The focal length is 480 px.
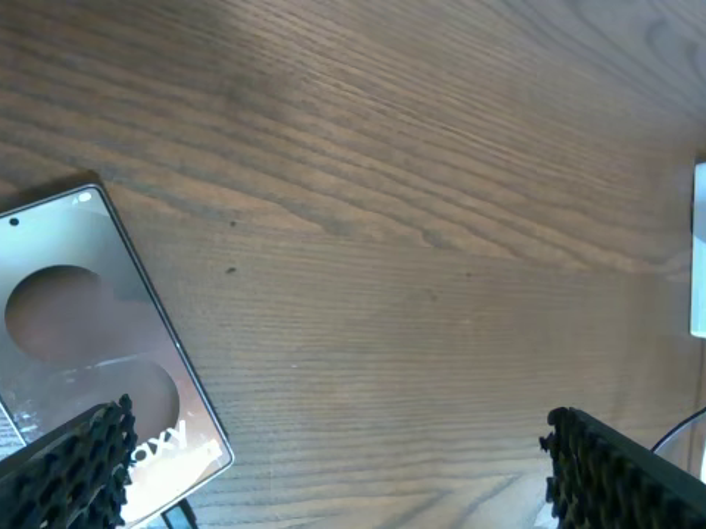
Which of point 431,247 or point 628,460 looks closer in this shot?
point 628,460

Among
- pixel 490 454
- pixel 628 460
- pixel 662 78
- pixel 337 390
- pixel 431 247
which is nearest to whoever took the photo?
pixel 628 460

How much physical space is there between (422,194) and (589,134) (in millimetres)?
221

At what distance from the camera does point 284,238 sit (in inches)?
11.33

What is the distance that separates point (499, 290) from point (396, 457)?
15.5 cm

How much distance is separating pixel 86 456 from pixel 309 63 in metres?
0.269

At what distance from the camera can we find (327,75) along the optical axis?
30.3cm

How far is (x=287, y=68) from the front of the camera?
28.8 centimetres

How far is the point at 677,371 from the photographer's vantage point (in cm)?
54.9

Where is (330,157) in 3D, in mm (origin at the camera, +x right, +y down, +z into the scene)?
(-14, -68, 304)

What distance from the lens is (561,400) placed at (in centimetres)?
43.1

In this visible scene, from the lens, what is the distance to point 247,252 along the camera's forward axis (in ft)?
0.903

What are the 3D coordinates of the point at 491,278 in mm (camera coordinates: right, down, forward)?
(111, 11, 383)

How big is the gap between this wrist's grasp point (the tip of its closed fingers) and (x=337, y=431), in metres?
0.225

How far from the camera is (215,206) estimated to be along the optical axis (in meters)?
0.265

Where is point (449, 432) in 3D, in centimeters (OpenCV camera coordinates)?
(7.2, 12.6, 35.8)

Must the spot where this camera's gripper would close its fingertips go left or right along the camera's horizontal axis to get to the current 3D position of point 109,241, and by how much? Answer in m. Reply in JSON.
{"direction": "left", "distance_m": 0.115}

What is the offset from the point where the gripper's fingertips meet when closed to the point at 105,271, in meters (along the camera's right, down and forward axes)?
(-0.117, -0.031, 0.131)

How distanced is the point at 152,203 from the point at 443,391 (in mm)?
239

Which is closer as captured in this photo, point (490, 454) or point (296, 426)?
point (296, 426)

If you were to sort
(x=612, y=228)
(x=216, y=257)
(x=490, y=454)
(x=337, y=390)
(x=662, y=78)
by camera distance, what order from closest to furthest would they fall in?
(x=216, y=257), (x=337, y=390), (x=490, y=454), (x=612, y=228), (x=662, y=78)

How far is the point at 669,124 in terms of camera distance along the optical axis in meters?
0.541

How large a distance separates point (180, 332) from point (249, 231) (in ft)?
0.222

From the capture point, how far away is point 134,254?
0.235 meters

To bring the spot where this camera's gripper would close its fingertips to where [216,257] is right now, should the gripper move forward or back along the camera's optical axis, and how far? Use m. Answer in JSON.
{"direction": "forward", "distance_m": 0.171}

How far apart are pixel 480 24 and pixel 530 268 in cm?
20.3
